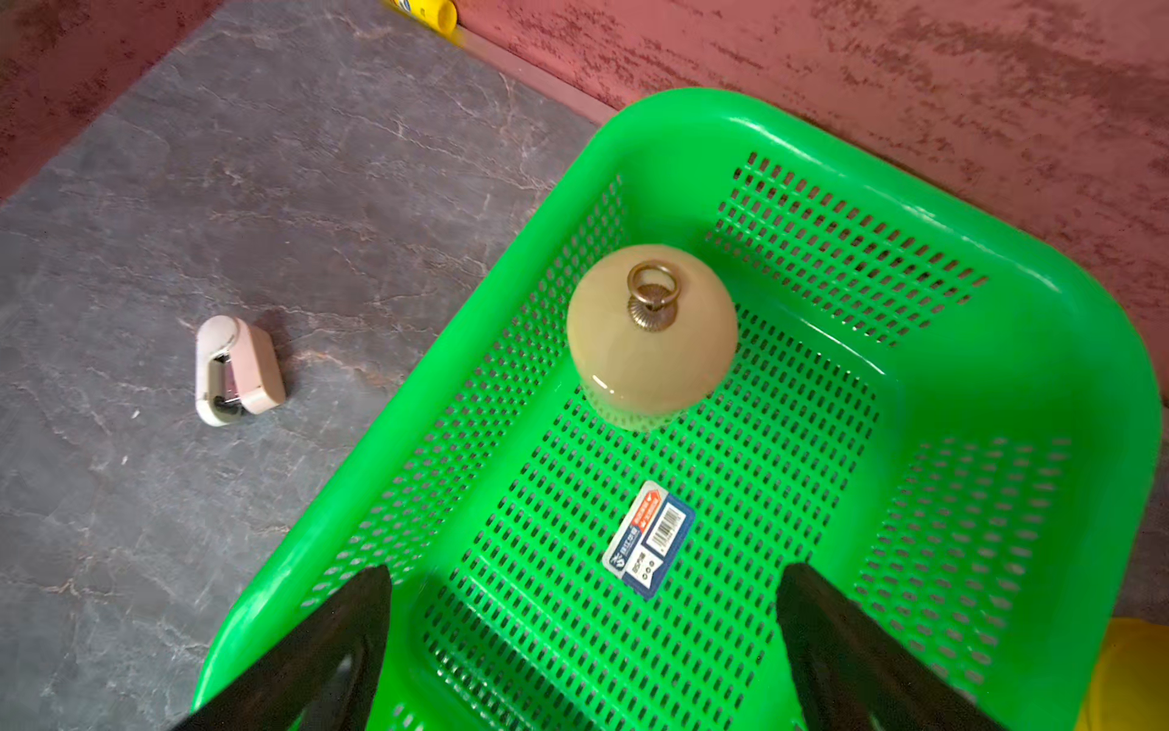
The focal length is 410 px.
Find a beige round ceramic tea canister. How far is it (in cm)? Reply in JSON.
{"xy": [651, 308], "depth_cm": 18.4}
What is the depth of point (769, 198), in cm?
23.8
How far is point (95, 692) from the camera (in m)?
0.246
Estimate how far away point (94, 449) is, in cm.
28.7
